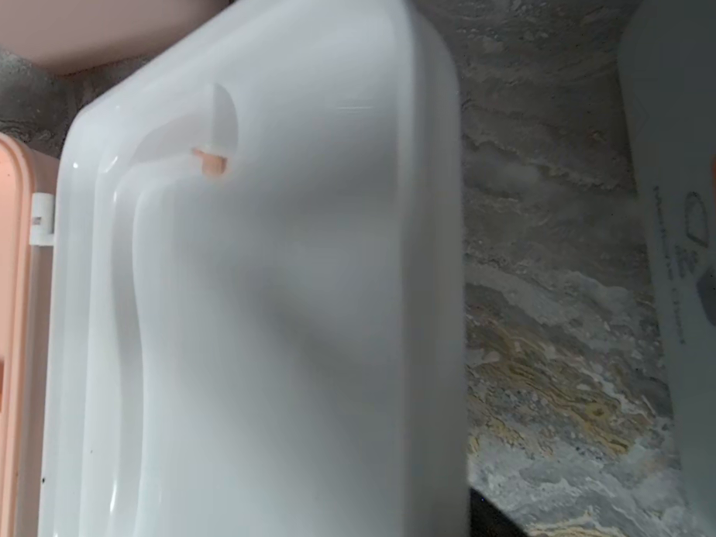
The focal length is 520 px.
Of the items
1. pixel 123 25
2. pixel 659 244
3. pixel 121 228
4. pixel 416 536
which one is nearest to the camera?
pixel 416 536

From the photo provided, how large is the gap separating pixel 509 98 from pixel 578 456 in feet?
0.507

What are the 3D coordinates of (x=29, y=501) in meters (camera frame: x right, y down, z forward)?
(-0.126, 0.087, 0.182)

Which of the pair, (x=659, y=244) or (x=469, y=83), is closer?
(x=659, y=244)

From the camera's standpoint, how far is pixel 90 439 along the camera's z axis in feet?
0.571

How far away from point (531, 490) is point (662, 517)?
46mm

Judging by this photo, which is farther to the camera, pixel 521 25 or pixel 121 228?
pixel 521 25

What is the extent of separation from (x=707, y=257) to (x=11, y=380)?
0.779 ft

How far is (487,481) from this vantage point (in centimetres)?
28.0

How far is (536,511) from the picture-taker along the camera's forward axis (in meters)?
0.277

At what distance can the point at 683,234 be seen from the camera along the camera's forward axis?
21.8 cm

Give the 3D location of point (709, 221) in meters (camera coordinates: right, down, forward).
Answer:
(0.098, -0.014, 0.195)

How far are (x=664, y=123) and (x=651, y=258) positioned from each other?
0.189 ft

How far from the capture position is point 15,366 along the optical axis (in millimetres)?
178

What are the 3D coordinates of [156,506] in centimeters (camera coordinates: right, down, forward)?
(-6.5, 7.2, 16.2)

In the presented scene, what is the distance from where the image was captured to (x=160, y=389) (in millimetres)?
164

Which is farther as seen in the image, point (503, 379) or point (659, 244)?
point (503, 379)

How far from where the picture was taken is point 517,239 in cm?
28.2

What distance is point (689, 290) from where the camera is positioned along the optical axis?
8.72 inches

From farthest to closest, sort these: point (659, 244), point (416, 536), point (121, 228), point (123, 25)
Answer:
point (123, 25) → point (659, 244) → point (121, 228) → point (416, 536)

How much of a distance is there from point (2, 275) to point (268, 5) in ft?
0.608

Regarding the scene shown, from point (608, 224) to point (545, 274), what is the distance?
3.2 cm

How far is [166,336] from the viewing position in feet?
0.531
